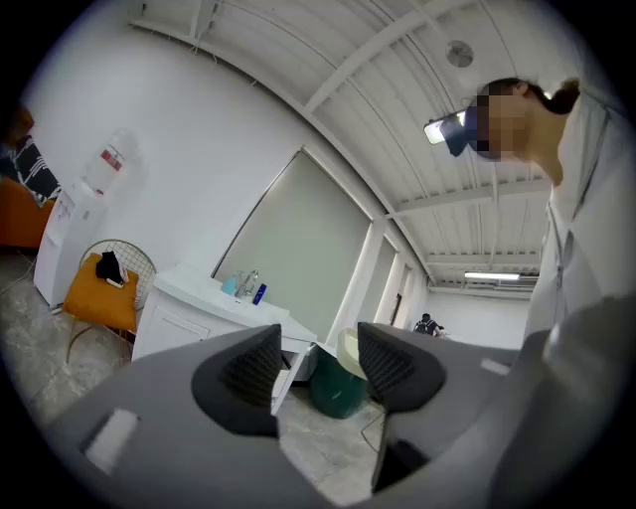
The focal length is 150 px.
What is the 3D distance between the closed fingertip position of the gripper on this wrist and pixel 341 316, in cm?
202.2

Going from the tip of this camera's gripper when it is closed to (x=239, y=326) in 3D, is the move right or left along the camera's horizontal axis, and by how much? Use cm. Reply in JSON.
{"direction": "left", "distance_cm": 42.9}

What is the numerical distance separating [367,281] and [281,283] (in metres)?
1.249

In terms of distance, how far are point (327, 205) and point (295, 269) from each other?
91.5 centimetres

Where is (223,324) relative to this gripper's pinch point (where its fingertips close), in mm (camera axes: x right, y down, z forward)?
(-499, 309, 534)

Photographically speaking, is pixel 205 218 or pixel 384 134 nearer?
pixel 205 218

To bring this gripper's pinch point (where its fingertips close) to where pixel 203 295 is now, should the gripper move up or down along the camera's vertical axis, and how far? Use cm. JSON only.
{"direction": "down", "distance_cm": 16.6}

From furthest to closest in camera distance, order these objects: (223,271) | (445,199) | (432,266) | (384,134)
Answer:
(432,266) > (445,199) > (384,134) > (223,271)

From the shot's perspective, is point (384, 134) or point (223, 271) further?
point (384, 134)

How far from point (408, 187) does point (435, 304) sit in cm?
390.0

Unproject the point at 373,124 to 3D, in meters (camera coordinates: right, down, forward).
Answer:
(0.608, -1.468, 1.340)

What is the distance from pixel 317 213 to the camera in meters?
1.770

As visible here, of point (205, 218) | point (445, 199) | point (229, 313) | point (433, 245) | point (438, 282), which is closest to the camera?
point (229, 313)

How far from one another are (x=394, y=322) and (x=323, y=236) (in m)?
2.711

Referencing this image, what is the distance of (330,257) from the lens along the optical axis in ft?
6.198

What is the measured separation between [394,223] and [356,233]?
0.929m

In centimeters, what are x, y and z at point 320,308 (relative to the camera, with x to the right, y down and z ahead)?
(1.1, 68.3, 178.7)

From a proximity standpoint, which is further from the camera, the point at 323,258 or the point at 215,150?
the point at 323,258

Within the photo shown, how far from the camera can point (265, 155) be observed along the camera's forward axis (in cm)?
123.7

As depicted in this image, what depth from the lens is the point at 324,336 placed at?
1.822 metres

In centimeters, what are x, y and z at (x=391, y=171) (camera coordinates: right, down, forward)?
(99.2, -114.3, 181.7)

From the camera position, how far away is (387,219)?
7.872ft

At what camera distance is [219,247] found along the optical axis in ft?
3.380

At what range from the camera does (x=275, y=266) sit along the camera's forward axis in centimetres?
145.8

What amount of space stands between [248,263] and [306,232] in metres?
0.714

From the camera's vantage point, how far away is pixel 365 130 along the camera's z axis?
4.736ft

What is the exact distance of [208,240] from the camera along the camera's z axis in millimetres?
980
